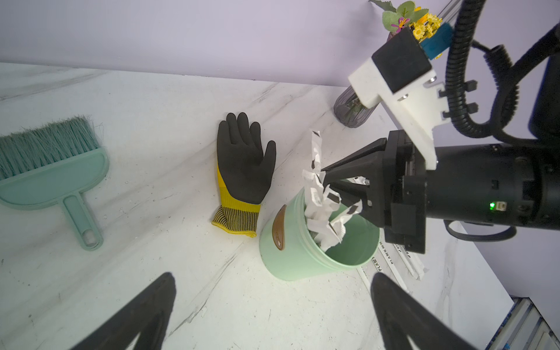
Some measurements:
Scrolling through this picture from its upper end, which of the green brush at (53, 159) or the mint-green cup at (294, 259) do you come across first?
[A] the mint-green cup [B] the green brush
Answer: [B] the green brush
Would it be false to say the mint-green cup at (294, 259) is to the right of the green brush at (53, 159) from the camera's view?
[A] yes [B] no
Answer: [B] no
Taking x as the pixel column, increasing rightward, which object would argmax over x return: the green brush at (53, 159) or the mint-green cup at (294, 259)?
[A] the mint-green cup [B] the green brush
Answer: [A] the mint-green cup
